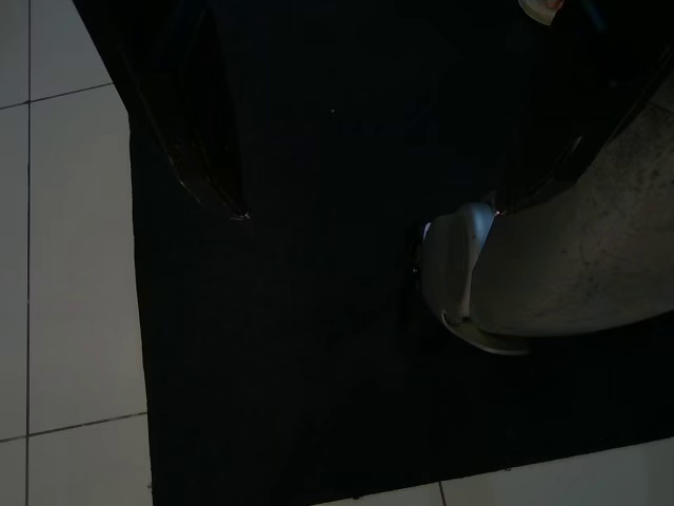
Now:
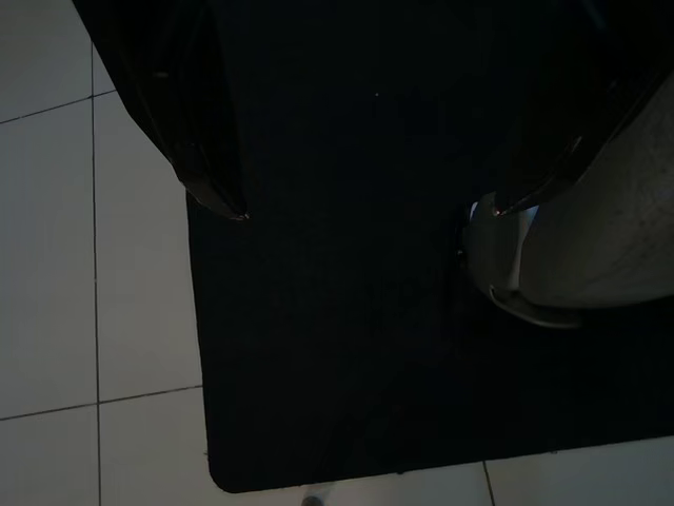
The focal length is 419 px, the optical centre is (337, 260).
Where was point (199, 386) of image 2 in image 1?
[144, 413]
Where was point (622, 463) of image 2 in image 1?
[572, 476]
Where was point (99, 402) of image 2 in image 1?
[29, 434]
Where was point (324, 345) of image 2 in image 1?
[278, 366]
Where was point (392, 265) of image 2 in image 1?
[347, 282]
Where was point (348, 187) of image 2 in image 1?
[302, 202]
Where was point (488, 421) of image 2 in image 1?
[443, 440]
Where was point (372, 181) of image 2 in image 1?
[327, 197]
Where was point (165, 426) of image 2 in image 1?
[105, 457]
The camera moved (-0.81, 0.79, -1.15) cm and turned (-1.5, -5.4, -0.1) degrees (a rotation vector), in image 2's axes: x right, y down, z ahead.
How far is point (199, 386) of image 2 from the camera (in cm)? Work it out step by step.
Match in image 1: (144, 413)
Lens distortion: small
Corrected for the turn = (144, 413) rotated by (1.5, 5.4, 0.1) degrees = (191, 395)
Shift in y = 395 - 386 = 9 px, too small to triangulate
Depth by eye ≈ 53.0 cm
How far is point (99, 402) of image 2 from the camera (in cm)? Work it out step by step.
Match in image 1: (29, 434)
Lens distortion: small
Corrected for the turn = (29, 434) rotated by (1.5, 5.4, 0.1) degrees = (88, 411)
Shift in x = 88 - 99 = -11 px
Pixels from centre = 88 - 337 = -249 px
Depth = (focal length * move right - pixels from centre * move ahead) / shift = (419 * (-0.81) - (-249) * (-1.15)) / (-11) = (-339.39 - 286.35) / (-11) = -625.74 / (-11) = 56.9 cm
